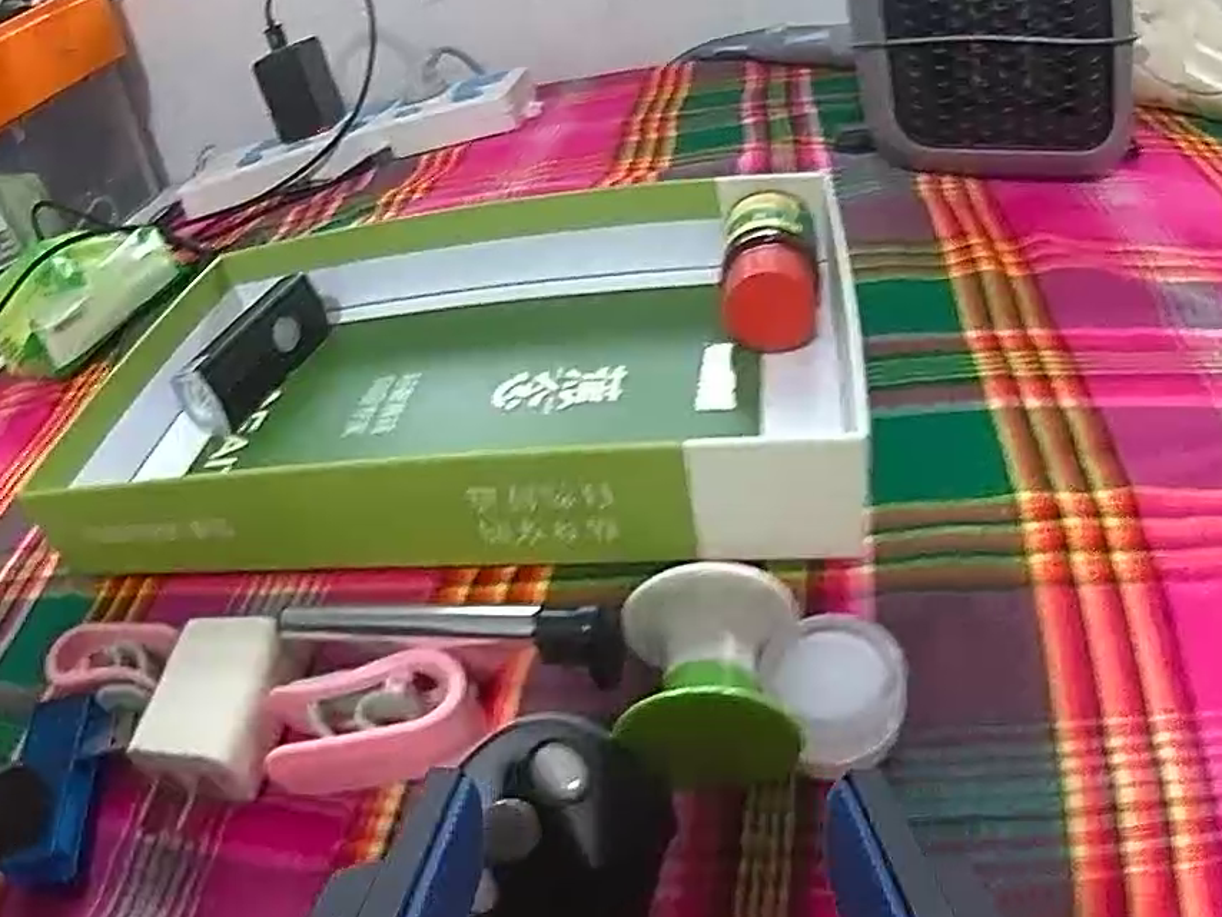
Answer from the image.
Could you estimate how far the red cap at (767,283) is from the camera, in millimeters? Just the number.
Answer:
239
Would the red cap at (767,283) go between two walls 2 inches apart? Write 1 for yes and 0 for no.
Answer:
1
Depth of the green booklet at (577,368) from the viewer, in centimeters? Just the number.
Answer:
26.6
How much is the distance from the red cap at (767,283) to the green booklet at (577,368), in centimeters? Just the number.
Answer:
6.4
